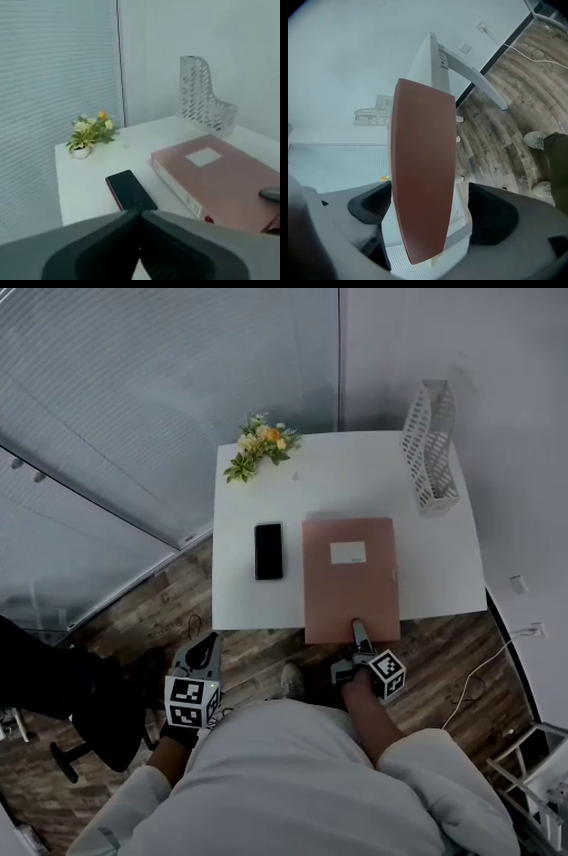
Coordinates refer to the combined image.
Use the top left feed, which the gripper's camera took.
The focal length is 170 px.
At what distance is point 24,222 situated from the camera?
2.344 feet

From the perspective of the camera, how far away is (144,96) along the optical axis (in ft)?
3.988

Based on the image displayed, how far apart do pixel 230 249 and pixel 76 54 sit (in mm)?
901

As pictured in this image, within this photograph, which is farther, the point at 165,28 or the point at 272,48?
the point at 165,28

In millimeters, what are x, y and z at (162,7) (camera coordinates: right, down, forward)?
(154, -887, 940)

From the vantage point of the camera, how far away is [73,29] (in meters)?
0.687

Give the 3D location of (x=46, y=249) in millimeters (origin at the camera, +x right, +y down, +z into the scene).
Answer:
(-39, 47, 60)

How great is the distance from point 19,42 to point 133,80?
2.329ft

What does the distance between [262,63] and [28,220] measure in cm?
143.5

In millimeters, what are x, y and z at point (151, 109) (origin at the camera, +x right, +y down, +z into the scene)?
(91, -238, 1284)

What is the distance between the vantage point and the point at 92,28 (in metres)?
0.761

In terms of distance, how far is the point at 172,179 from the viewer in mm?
401

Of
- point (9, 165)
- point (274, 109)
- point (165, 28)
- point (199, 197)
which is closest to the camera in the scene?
point (199, 197)

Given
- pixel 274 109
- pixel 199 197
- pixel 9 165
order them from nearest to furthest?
1. pixel 199 197
2. pixel 9 165
3. pixel 274 109

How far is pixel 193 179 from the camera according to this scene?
0.375 meters

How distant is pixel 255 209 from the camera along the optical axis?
0.287 meters

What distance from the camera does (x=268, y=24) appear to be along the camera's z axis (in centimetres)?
60.3

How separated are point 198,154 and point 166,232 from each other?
0.406m

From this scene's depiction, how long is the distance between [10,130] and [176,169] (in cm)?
65.6

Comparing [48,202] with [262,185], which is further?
[48,202]

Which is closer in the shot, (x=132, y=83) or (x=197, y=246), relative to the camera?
(x=197, y=246)

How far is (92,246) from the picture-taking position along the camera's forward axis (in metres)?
0.065

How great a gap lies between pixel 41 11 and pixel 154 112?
0.979 metres
